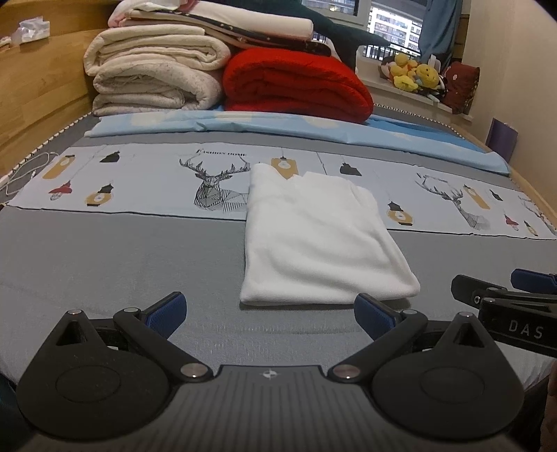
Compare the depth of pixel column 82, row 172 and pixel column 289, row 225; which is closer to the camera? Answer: pixel column 289, row 225
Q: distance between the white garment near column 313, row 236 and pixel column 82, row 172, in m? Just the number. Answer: 0.581
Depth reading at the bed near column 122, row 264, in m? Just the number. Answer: 0.334
